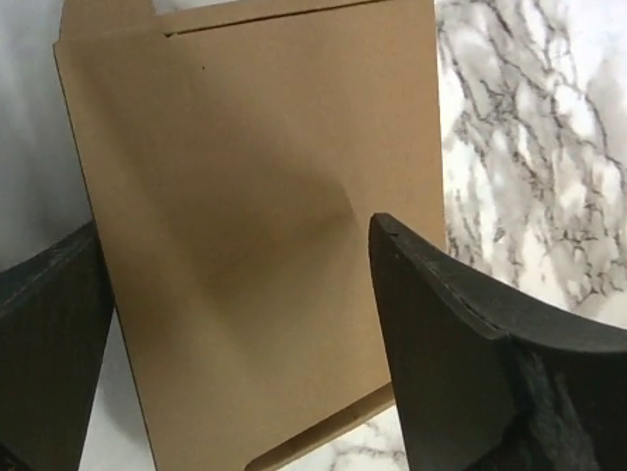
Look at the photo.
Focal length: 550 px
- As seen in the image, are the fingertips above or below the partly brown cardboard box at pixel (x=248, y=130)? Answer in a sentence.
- In the image, the fingertips are below the partly brown cardboard box at pixel (x=248, y=130).
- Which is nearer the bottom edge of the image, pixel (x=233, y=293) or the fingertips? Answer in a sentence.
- Pixel (x=233, y=293) is closer to the bottom edge than the fingertips.
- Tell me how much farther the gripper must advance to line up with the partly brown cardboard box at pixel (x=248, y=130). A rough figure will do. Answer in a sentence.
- The along-axis distance from the fingertips to the partly brown cardboard box works out to 0.01 m.
